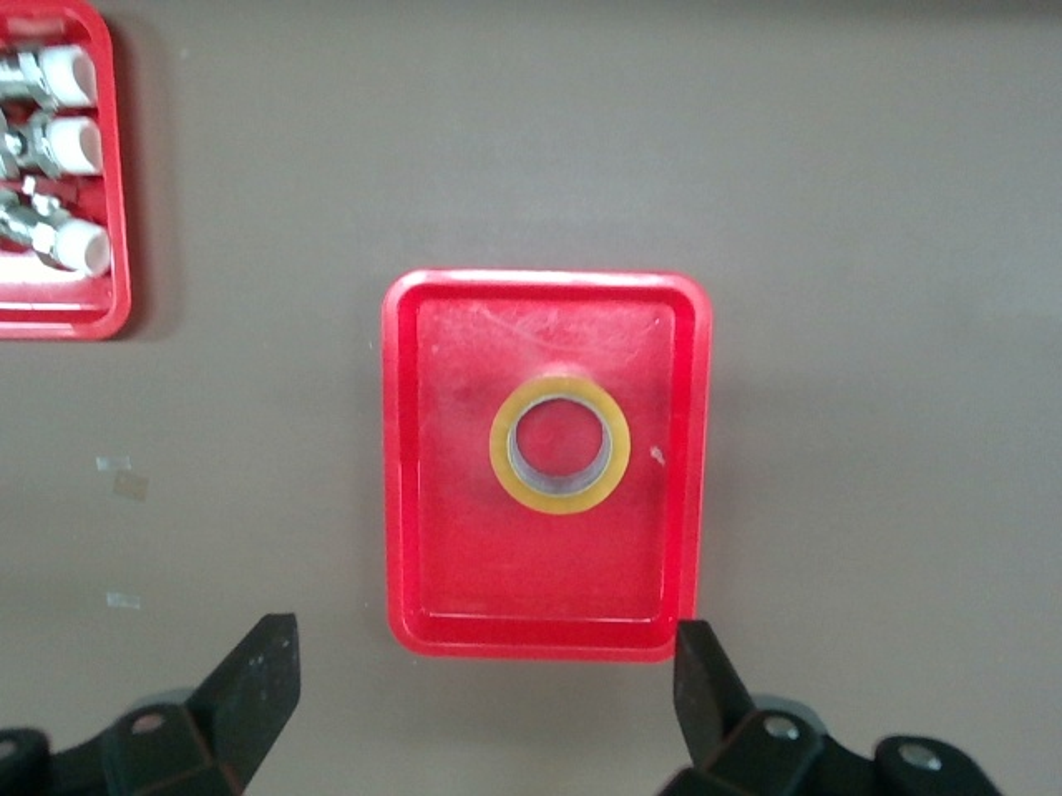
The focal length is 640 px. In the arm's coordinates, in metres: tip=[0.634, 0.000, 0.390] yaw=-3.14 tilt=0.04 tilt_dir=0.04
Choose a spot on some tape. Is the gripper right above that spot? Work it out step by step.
Tape: at (573, 493)
Spot straight below the gripper: (536, 416)
Offset right in the picture: about 0.030 m
Offset up in the picture: about -0.055 m
Picture right, in the arm's axes = (cos(yaw), sin(yaw)) = (cos(-3.14), sin(-3.14)) = (-1.000, -0.002)
Picture up, in the arm's axes = (-sin(yaw), cos(yaw)) = (0.002, -1.000)
Move = offset right * picture right + offset up * picture up = 0.030 * (-1.000, -0.002) + (-0.055) * (0.002, -1.000) = (-0.030, 0.055) m
Target = tip + move = (0.634, 0.000) + (-0.030, 0.055) = (0.604, 0.055) m
Distance to move = sqrt((-0.030)^2 + 0.055^2) = 0.063 m
Lined up (within 0.02 m)? 0.063 >= 0.02, so no
